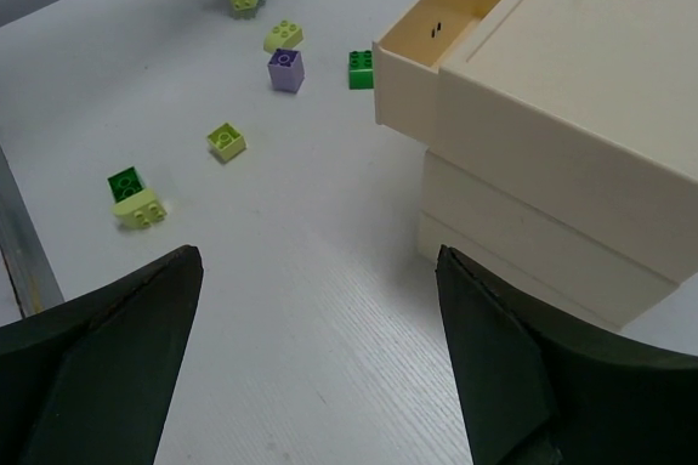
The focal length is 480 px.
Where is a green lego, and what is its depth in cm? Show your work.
Location: (361, 63)
Opposite edges: (361, 51), (361, 88)
Span in the image = 88 − 51 = 37 px
True span ≈ 4.8 cm
Depth = focal length × true span ÷ span in the image = 480 × 4.8 ÷ 37 = 62.3 cm
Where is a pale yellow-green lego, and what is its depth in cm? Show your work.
Location: (140, 210)
Opposite edges: (120, 222), (158, 201)
Span in the image = √((158 − 120)² + (222 − 201)²) = 43 px
True span ≈ 4.5 cm
Depth = focal length × true span ÷ span in the image = 480 × 4.5 ÷ 43 = 50.2 cm
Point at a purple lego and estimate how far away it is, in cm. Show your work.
Location: (285, 64)
Opposite edges: (286, 49), (286, 90)
Span in the image = 90 − 49 = 41 px
True span ≈ 4.9 cm
Depth = focal length × true span ÷ span in the image = 480 × 4.9 ÷ 41 = 57.4 cm
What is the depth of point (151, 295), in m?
0.11
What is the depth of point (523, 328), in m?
0.09
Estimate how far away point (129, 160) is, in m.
0.57
